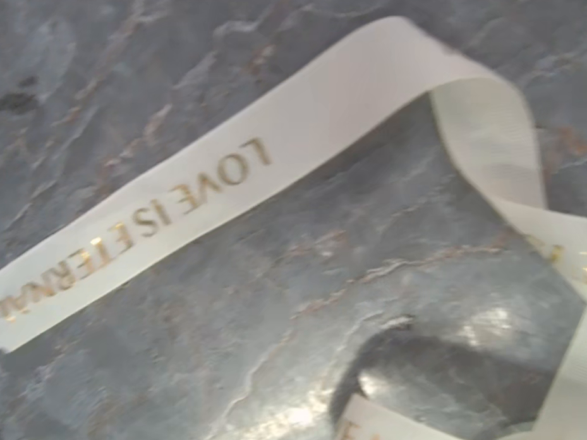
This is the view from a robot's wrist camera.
how far is it the spot at (x=515, y=95) to the spot at (x=16, y=139)
In cm, please.
about 15.7 centimeters
how far is it the spot at (x=114, y=10) to the spot at (x=350, y=393)
In cm, please.
about 13.8 centimeters
how far is it the spot at (x=72, y=213) to the spot at (x=59, y=396)
In cm, please.
about 6.9 centimeters
How far does the camera sit from the spot at (x=16, y=139) in cm?
about 15.0 centimeters
